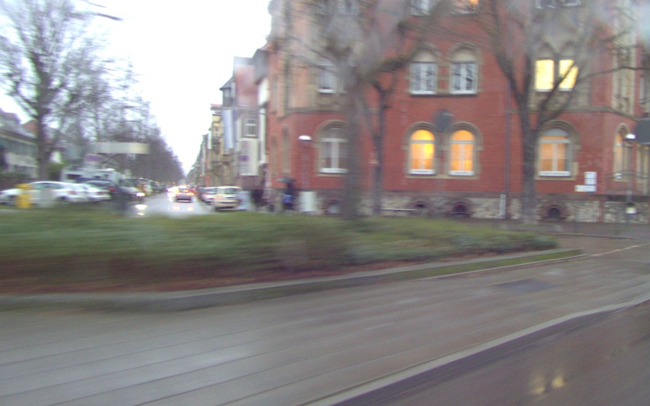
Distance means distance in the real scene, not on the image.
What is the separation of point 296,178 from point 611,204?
15.1 m

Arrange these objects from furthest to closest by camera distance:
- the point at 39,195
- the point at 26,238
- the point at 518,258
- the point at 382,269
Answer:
the point at 39,195
the point at 518,258
the point at 382,269
the point at 26,238

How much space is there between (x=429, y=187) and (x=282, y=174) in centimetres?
844

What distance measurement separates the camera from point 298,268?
6.69 m

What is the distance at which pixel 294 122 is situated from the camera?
24.7 metres

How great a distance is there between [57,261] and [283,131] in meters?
22.2

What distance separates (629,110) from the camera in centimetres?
2297

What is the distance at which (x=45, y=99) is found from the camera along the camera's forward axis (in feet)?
131

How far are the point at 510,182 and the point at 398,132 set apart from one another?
610 cm

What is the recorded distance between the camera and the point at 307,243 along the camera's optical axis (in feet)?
23.4

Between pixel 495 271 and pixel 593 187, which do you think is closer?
pixel 495 271

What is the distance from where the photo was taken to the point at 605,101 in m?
21.3

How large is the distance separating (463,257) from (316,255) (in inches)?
134

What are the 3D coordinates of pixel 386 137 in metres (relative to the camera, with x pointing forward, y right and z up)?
(24.53, 3.22, 3.22)

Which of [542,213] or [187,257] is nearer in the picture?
[187,257]

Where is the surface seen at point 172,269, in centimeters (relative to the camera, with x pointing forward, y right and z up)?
(580, -177, -75)

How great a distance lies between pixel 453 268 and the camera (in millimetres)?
8194

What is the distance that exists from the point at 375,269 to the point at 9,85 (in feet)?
138

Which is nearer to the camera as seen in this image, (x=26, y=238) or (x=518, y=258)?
(x=26, y=238)

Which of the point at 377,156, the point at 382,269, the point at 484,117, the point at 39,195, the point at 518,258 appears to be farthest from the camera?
the point at 39,195

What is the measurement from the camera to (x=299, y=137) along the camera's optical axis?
81.3 ft

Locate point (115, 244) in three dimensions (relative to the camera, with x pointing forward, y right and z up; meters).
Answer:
(5.68, -2.37, -0.45)

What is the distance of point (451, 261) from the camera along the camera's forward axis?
8376 mm
